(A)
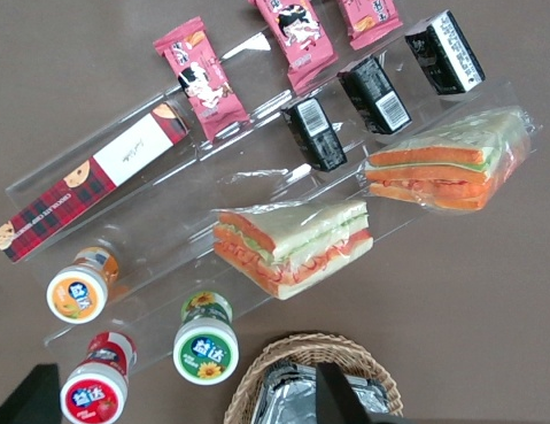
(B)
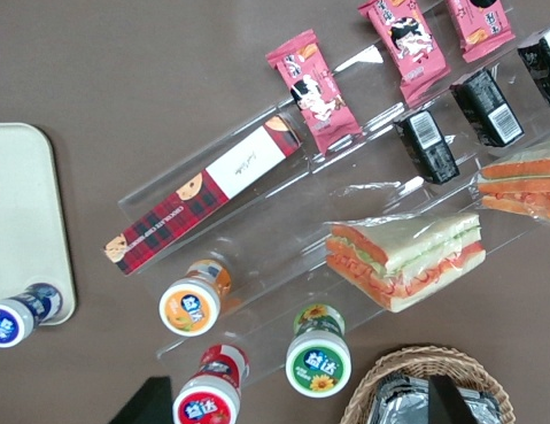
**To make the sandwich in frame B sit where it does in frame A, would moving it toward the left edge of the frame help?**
Yes

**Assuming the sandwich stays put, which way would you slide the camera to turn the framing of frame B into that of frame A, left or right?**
Right

